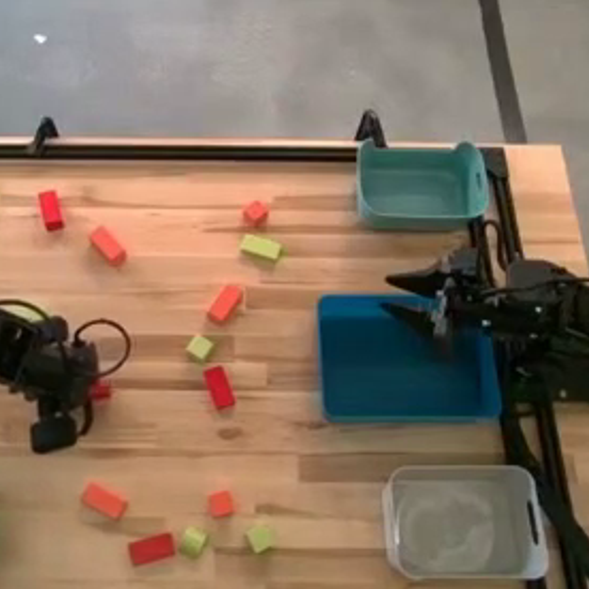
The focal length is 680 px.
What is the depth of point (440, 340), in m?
0.831
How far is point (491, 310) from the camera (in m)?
0.861
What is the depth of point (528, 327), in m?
0.852
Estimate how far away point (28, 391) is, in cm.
88.7
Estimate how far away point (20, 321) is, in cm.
81.8
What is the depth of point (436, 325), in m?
0.842
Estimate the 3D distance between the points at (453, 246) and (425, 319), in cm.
13.8
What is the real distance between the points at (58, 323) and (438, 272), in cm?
53.4
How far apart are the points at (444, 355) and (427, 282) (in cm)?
12.6
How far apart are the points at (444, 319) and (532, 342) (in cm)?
15.4
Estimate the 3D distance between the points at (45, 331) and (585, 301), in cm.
70.8
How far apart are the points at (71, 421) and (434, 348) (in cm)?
48.0
